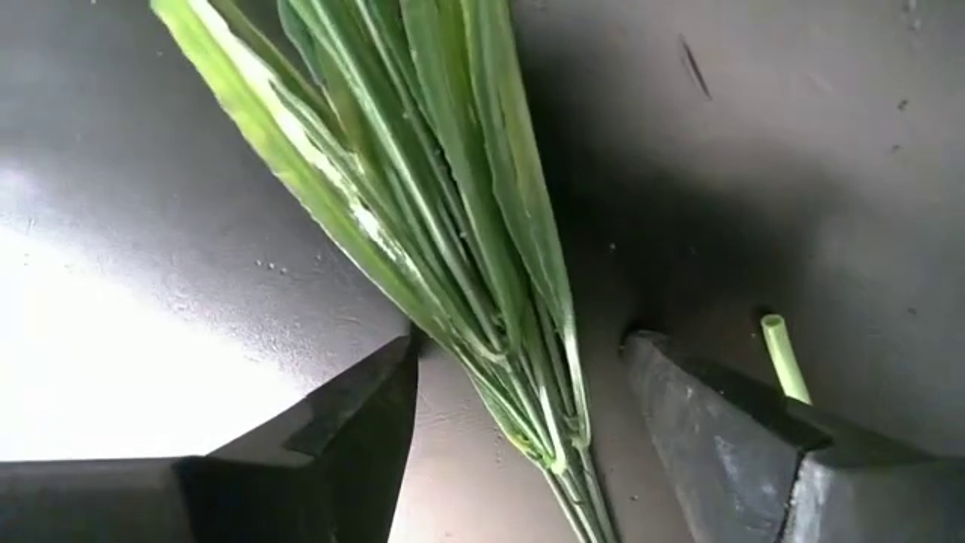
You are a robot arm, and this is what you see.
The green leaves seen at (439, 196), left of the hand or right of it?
Left
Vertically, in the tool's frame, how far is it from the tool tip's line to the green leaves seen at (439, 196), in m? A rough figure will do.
Up: 0.04 m
